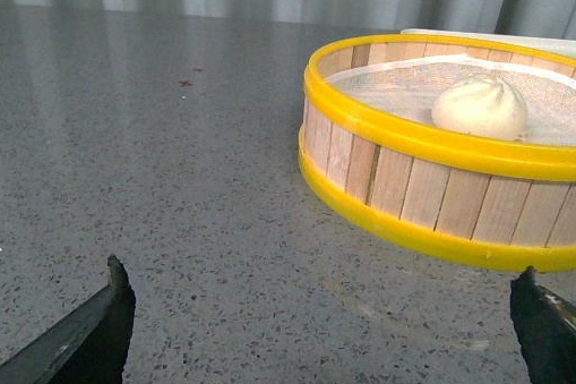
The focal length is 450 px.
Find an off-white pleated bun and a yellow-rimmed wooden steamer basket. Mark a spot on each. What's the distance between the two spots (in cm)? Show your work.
Off-white pleated bun: pixel (481, 107), depth ≈ 27.4 cm
Yellow-rimmed wooden steamer basket: pixel (448, 193), depth ≈ 21.4 cm
Difference in the image plane ≈ 6.8 cm
Depth difference = 27.4 - 21.4 = 6.0 cm
Straight-line distance = √(difference in the image plane² + depth difference²) = √(6.8² + 6.0²) = 9.1 cm
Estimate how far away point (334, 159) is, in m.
0.252
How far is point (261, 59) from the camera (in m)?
0.538
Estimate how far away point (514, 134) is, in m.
0.276
